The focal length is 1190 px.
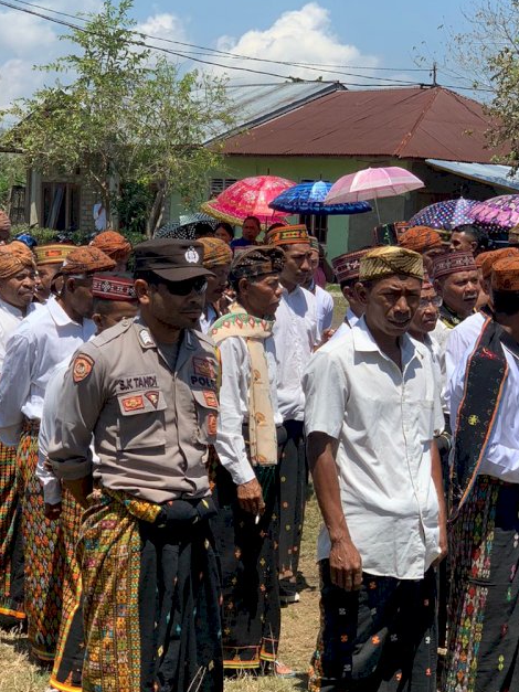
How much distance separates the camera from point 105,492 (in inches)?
166

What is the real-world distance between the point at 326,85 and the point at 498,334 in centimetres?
3327

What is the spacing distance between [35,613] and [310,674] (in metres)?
2.18

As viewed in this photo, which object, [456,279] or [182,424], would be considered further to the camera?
[456,279]

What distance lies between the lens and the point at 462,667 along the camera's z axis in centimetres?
490

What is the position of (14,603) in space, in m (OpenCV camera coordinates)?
(-1.42, 1.49, 6.86)

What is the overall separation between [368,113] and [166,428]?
2924 cm

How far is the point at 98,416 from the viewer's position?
4226mm

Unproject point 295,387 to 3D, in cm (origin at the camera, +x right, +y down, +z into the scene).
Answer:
(22, 26, 733)

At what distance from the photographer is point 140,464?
4170 mm

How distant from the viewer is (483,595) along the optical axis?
485 centimetres

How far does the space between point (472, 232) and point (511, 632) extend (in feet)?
16.1

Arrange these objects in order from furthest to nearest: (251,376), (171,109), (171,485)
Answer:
(171,109) > (251,376) > (171,485)

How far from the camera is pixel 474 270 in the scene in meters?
6.65

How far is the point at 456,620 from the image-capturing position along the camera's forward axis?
497 centimetres

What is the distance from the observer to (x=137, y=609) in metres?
4.17

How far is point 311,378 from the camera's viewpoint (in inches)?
174

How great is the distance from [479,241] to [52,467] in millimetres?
5856

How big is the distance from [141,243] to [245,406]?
184 cm

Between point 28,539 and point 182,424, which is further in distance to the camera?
point 28,539

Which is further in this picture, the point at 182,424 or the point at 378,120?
the point at 378,120

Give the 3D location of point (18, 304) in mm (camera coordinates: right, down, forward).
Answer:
(-1432, -249, 6991)

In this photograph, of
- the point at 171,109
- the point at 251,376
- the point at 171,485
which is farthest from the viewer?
the point at 171,109
